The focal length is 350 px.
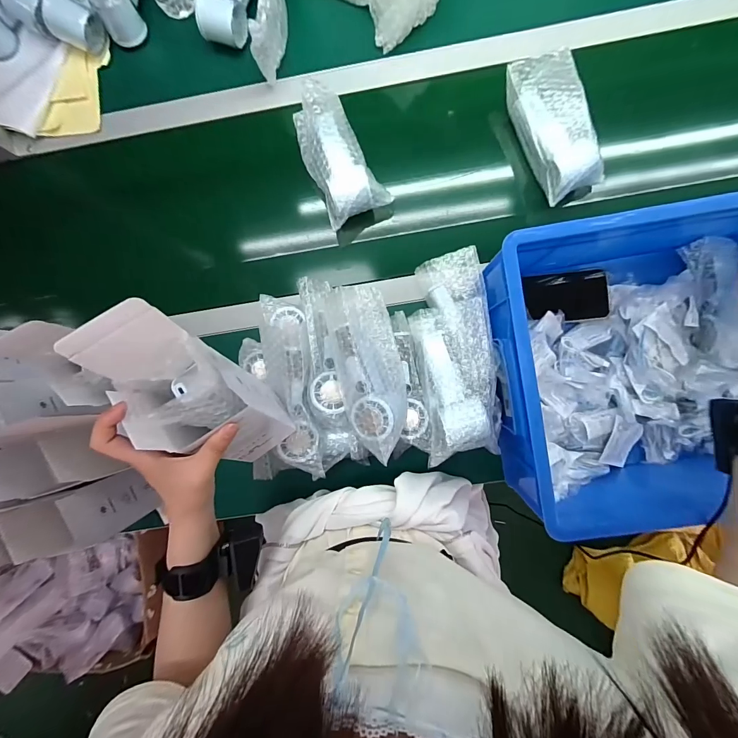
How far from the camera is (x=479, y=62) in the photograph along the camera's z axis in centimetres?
53.1

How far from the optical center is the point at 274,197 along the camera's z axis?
0.990 meters

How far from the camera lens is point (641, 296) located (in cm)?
49.5

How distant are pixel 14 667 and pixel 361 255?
1512 mm

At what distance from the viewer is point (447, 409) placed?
0.446 metres

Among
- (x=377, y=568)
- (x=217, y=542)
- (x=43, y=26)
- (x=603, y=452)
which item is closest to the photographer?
(x=377, y=568)

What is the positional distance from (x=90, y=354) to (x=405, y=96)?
2.319ft

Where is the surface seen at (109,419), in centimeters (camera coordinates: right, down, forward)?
(-19.9, 3.9, 27.0)

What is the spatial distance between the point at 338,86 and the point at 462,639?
68.8cm

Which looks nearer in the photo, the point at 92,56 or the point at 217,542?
the point at 217,542

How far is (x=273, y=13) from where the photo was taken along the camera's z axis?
1.604 ft

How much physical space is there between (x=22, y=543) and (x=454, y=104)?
3.100ft

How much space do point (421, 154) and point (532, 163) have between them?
0.929 ft

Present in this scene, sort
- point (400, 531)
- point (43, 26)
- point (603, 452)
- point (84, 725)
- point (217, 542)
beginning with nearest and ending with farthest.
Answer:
point (217, 542) < point (400, 531) < point (603, 452) < point (43, 26) < point (84, 725)

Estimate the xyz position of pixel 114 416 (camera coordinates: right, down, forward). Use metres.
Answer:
(-0.197, 0.037, 0.272)

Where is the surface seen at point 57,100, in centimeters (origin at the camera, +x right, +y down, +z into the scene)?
(-50.3, -43.4, 57.0)

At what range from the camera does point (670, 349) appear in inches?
18.89

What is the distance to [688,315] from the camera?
0.484 meters

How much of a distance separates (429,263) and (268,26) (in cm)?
38.8

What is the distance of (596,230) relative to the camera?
1.315 feet

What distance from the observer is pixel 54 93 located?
57.1 cm

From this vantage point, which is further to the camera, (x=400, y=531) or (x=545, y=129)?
(x=545, y=129)

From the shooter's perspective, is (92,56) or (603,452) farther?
(92,56)
